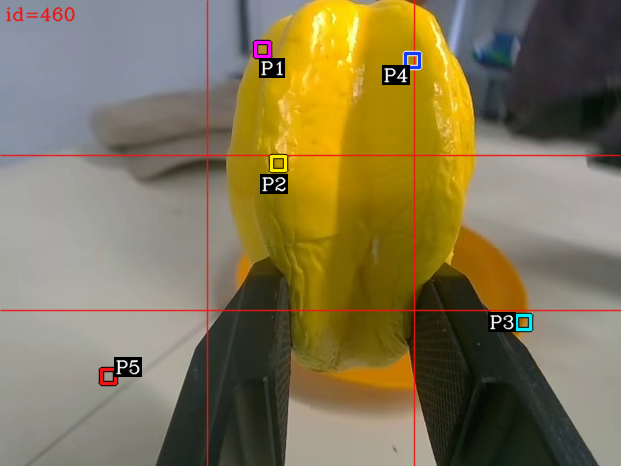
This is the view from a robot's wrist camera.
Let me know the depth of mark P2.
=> 7.2 centimeters
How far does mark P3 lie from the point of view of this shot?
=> 24.1 centimeters
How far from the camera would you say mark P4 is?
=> 7.4 centimeters
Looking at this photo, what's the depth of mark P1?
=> 8.8 centimeters
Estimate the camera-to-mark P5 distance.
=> 21.9 centimeters
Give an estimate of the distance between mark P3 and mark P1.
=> 23.4 centimeters
